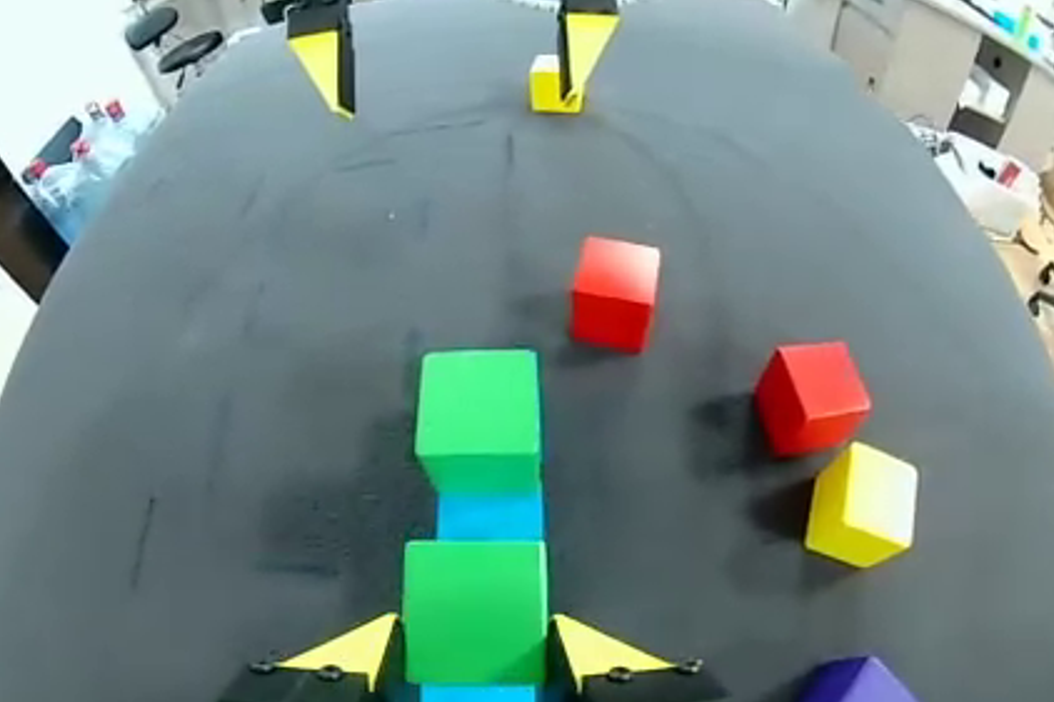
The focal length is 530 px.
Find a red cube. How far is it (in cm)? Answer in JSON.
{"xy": [613, 286], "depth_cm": 18.3}
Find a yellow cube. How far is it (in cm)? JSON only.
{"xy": [862, 500], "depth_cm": 13.3}
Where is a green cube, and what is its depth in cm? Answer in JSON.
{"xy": [475, 593], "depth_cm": 10.2}
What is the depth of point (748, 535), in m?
0.164
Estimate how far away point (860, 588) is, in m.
0.147
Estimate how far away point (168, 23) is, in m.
1.535
